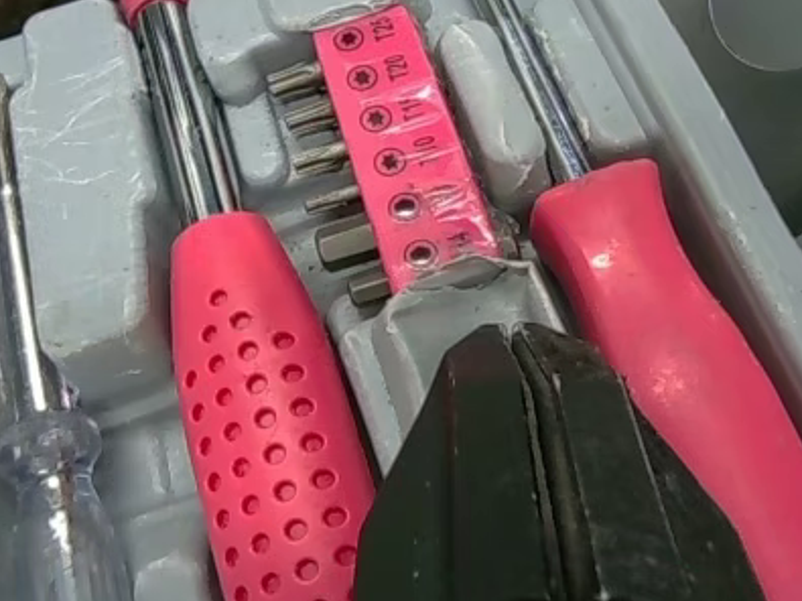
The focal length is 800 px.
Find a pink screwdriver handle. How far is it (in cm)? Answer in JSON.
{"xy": [283, 476], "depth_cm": 9.8}
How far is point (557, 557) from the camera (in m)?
0.061
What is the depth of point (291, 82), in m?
0.125
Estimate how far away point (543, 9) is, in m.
0.128
